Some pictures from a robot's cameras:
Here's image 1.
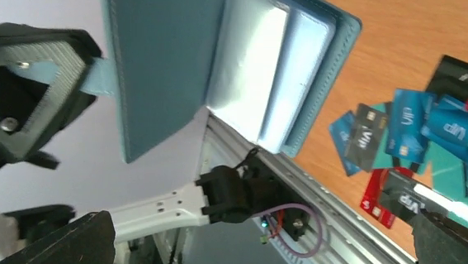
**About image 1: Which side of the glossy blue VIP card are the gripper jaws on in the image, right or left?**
left

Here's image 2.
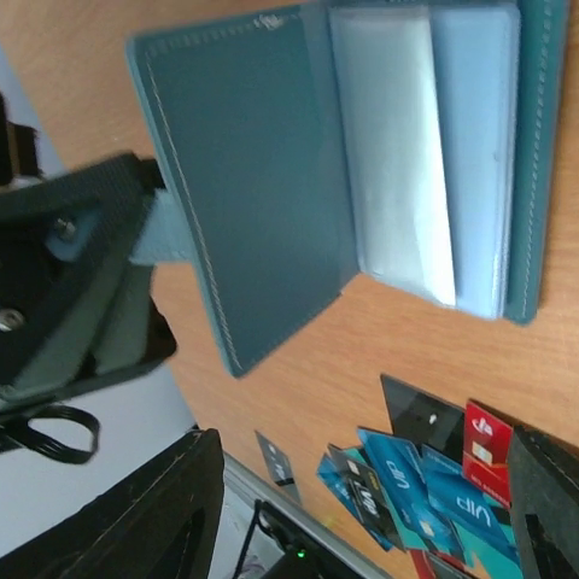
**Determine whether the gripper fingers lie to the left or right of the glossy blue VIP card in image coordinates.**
left

